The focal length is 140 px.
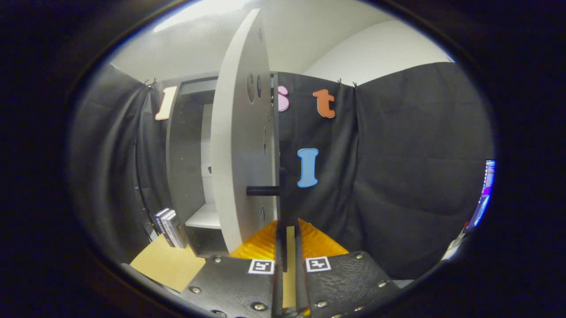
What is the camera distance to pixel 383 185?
0.75 meters

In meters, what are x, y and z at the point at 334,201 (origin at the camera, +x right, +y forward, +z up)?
(0.336, 0.952, -0.294)

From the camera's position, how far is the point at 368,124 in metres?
0.86

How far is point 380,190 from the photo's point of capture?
76.1 cm

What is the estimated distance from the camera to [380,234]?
694 millimetres

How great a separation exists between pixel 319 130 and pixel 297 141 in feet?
0.59

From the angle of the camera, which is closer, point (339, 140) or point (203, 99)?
point (203, 99)

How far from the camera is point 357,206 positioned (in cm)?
92.2

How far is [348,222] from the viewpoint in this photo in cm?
98.1

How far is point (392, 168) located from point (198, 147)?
107.6 centimetres

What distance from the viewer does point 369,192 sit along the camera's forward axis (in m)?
0.84

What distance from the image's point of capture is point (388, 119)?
0.71m

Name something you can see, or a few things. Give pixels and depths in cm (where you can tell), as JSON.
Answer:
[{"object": "cabinet door", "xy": [243, 141]}, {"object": "booth wall", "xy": [398, 168], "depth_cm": 65.7}]

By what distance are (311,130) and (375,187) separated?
60.3 centimetres

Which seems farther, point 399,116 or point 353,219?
point 353,219

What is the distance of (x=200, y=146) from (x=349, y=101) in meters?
1.06

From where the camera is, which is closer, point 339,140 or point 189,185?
point 189,185

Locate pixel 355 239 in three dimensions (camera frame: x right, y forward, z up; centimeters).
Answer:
(53.7, 89.1, -66.8)
